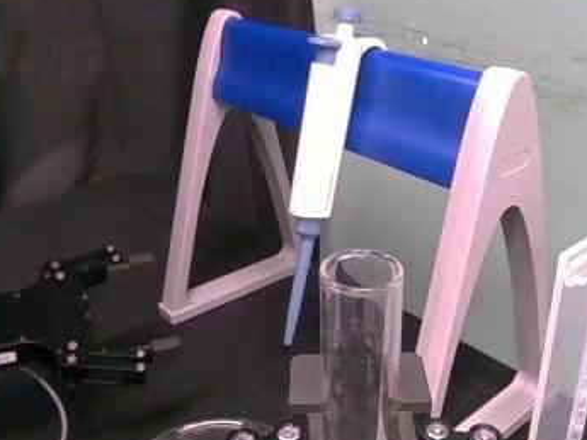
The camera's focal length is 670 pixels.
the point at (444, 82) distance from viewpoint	38.7 centimeters
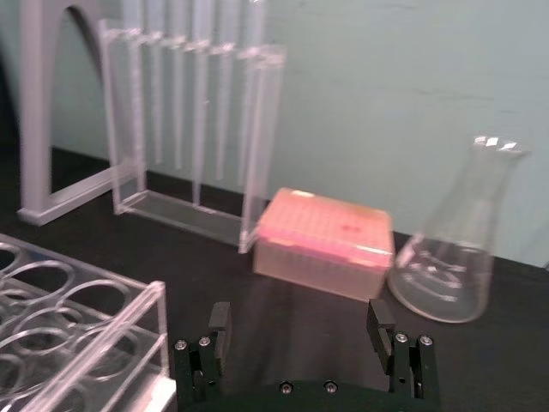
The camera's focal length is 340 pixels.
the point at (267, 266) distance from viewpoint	30.9 centimeters
